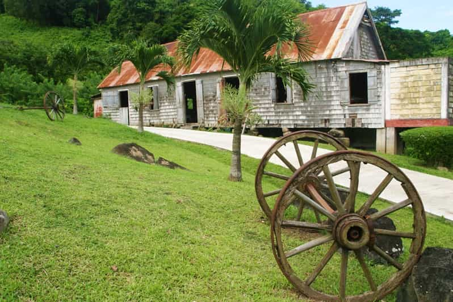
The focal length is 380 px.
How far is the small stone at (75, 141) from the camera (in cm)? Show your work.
Edge pixels: (68, 141), (81, 144)
Actual span ≈ 38.2 cm
Span in pixels = √((81 − 68)² + (144 − 141)²) = 13 px
Distance from the camera = focal length × actual span ÷ span in pixels = 380 × 38.2 ÷ 13 = 1116.6 cm
